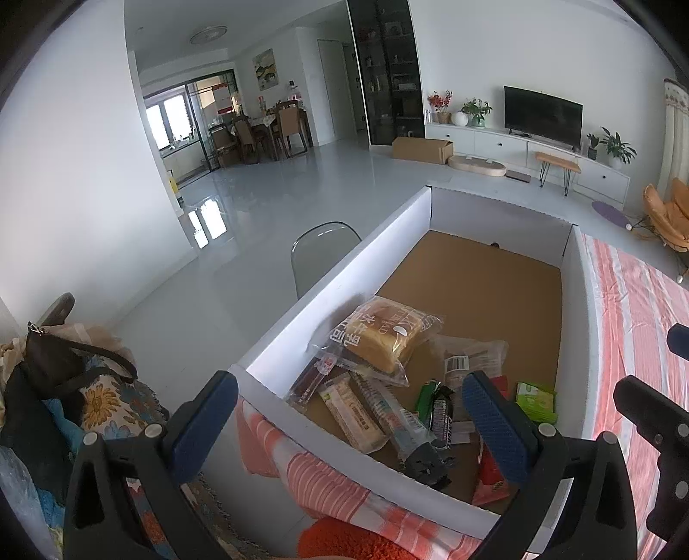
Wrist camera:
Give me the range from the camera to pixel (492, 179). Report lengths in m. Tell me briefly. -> 2.00 metres or so.
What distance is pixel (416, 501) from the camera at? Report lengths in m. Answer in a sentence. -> That's 0.11 metres.
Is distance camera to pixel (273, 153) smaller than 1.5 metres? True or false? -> False.
